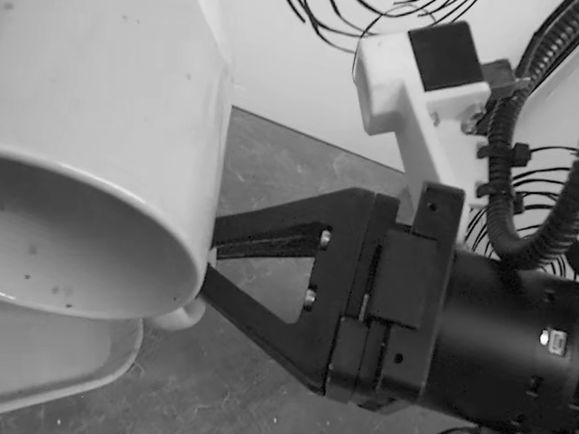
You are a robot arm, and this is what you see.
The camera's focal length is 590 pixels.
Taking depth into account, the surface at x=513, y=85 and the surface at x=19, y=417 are 25.4 centimetres apart.
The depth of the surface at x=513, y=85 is 24.8 centimetres.
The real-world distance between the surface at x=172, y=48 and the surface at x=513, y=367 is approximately 14.1 centimetres.
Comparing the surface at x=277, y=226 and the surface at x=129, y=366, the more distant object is the surface at x=129, y=366.
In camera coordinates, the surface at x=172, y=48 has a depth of 15.7 centimetres.
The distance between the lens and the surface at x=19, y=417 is 26.2 centimetres.
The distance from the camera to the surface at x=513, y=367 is 19.5 centimetres.
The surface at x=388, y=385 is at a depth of 17.2 centimetres.
